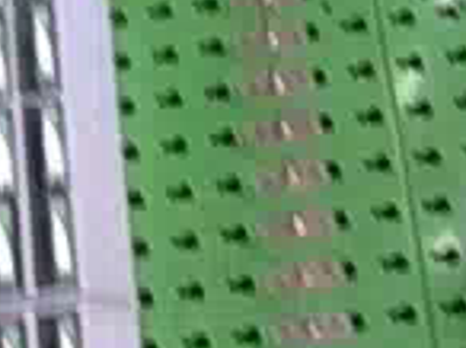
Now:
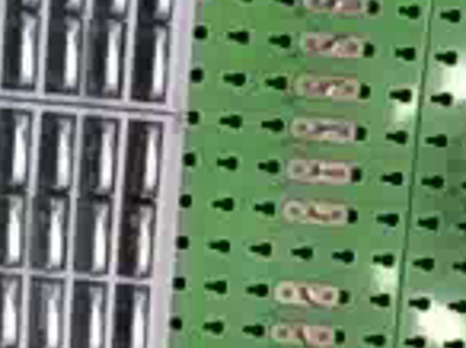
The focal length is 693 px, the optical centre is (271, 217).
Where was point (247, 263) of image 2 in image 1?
out of view
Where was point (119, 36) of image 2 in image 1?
[9, 219]
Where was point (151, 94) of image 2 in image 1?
[58, 277]
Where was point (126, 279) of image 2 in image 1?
out of view
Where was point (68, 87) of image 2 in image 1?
out of view
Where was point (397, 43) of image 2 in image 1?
[365, 155]
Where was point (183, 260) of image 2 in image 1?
out of view
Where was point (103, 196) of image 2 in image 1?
out of view
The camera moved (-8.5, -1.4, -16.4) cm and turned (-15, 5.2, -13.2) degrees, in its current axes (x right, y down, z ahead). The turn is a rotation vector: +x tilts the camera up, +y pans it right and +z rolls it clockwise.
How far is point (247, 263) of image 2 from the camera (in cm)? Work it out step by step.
In image 1: out of view, so can't triangulate
Depth: about 83.6 cm
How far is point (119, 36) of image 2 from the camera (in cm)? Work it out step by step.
In image 1: (9, 219)
Lens distortion: small
Corrected for the turn = (9, 219) rotated by (15, -5.2, 13.2) degrees = (-51, -43)
Shift in x = -51 - 119 = -170 px
Pixels from centre = -51 - 271 = -322 px
Depth = (focal length * move right - pixels from centre * move ahead) / shift = (693 * (-8.5) - (-322) * (-16.4)) / (-170) = (-5890.5 - 5280.8) / (-170) = -11171.3 / (-170) = 65.7 cm
